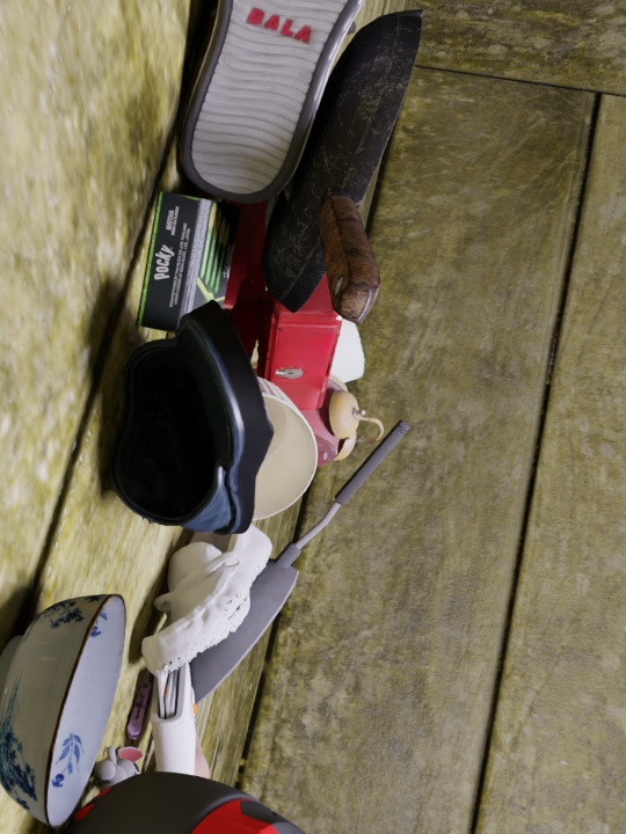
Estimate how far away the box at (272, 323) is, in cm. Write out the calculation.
Opposite edges: (239, 216), (325, 394)
Real span ≈ 16.0 cm
Apparent span = √((325 - 239)² + (394 - 216)²) = 198 px
Focal length ≈ 1060 px
Depth = focal length × real span / apparent span = 1060 × 16.0 / 198 = 85.7 cm
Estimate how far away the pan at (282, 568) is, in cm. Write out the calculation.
Opposite edges: (402, 420), (194, 692)
Real span ≈ 33.9 cm
Apparent span = √((402 - 194)² + (692 - 420)²) = 342 px
Depth = focal length × real span / apparent span = 1060 × 33.9 / 342 = 105.1 cm
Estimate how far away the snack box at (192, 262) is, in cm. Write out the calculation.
Opposite edges: (188, 195), (168, 333)
Real span ≈ 9.1 cm
Apparent span = √((188 - 168)² + (333 - 195)²) = 139 px
Depth = focal length × real span / apparent span = 1060 × 9.1 / 139 = 69.4 cm
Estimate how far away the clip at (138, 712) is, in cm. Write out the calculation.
Opposite edges: (147, 672), (130, 741)
Real span ≈ 6.1 cm
Apparent span = √((147 - 130)² + (741 - 672)²) = 71 px
Depth = focal length × real span / apparent span = 1060 × 6.1 / 71 = 91.1 cm
